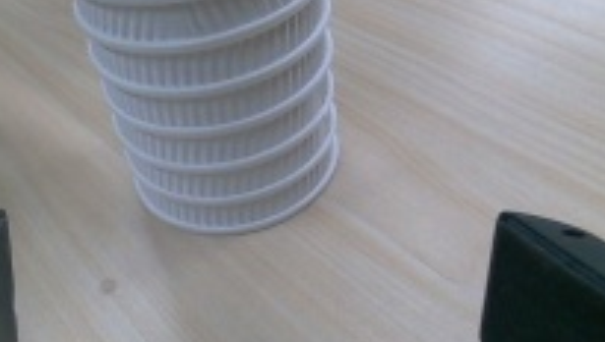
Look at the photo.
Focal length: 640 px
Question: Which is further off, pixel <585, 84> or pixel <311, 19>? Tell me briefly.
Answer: Pixel <585, 84> is the farther one.

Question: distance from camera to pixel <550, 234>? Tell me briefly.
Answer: 9.3 centimeters, roughly.

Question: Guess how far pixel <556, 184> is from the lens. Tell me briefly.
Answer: Around 22.9 centimeters.

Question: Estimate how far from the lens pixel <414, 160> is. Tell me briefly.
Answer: Approximately 24.2 centimeters.

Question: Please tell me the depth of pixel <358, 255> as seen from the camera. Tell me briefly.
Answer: It's roughly 21.1 centimeters from the lens.

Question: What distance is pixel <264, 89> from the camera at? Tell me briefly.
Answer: 18.9 centimeters from the camera.

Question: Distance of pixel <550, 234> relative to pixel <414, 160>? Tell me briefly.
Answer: It's about 15.0 centimeters.

